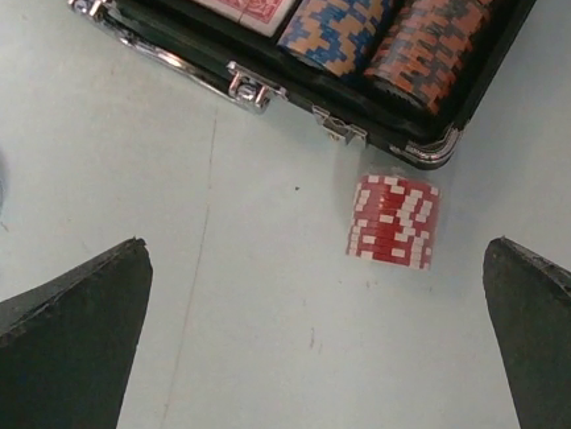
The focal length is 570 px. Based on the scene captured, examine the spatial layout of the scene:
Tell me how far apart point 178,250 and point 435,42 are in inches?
6.63

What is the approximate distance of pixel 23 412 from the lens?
9.1cm

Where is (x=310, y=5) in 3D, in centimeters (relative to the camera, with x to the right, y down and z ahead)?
(1.2, -9.6, 25.6)

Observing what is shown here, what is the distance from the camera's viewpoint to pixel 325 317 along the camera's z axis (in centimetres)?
28.8

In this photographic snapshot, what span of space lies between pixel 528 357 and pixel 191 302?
8.40 inches

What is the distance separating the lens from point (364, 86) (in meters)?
0.26

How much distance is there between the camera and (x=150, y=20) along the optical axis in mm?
284

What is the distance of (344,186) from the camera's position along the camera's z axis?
293mm

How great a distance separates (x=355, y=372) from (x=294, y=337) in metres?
0.04

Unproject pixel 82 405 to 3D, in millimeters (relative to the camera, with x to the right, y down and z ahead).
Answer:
(-38, 36, 112)

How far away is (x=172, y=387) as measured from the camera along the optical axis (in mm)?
301

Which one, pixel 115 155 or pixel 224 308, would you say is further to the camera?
pixel 115 155

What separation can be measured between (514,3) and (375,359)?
182 millimetres

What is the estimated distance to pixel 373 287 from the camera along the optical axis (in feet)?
0.93

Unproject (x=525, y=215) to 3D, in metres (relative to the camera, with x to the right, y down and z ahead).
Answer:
(0.118, 0.001, 0.272)

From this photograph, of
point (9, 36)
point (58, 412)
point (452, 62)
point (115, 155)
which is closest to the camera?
point (58, 412)

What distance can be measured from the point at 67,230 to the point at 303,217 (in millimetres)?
134

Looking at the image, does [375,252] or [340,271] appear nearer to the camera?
[375,252]

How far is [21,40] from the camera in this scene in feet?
1.13

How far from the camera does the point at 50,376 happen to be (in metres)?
0.10

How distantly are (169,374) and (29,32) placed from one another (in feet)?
0.72

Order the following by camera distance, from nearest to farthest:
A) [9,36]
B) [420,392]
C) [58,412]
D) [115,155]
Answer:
[58,412], [420,392], [115,155], [9,36]

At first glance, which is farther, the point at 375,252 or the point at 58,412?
the point at 375,252
